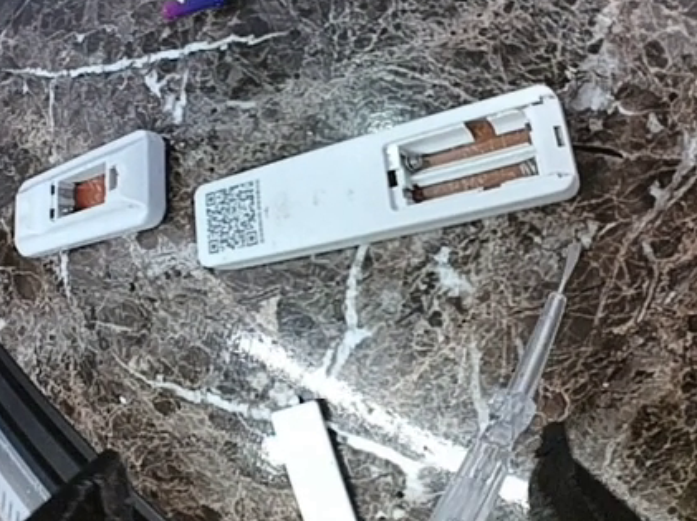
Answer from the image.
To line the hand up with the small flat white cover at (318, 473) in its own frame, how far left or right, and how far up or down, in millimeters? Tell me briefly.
It's 4 millimeters to the left and 100 millimeters down.
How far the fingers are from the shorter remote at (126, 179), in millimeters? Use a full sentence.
Measured at the fingertips, my distance to the shorter remote at (126, 179) is 202 millimeters.
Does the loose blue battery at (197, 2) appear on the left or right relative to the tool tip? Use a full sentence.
For alignment with the loose blue battery at (197, 2), the direction of travel is left.
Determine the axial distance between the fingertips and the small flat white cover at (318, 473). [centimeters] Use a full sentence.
Moving straight along its axis, the tool tip reaches the level of the small flat white cover at (318, 473) after 7.5 centimeters.
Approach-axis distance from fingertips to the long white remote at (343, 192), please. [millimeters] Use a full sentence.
Looking down the gripper's axis, the fingertips are behind the long white remote at (343, 192) by 117 millimeters.
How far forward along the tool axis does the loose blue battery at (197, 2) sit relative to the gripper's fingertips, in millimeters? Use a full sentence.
The forward distance from the fingertips along the gripper's axis to the loose blue battery at (197, 2) is 226 millimeters.
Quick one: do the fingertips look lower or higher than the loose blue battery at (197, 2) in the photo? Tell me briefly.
In the photo, the fingertips appear lower than the loose blue battery at (197, 2).
